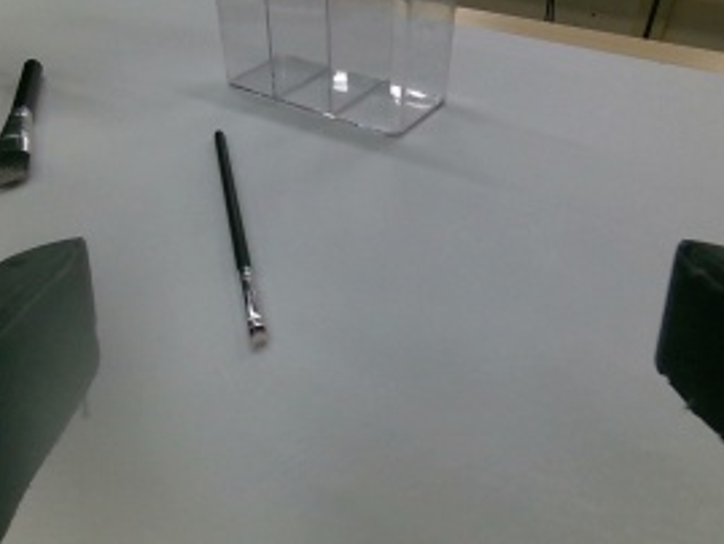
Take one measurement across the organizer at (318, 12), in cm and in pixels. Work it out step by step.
Actual size: about 13.1 cm
Edge pixels: (220, 5), (453, 23)
Size in pixels = sqrt((453 - 220)^2 + (23 - 5)^2) = 234 px
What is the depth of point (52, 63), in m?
0.41
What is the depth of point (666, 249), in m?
0.23
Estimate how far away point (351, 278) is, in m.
0.22
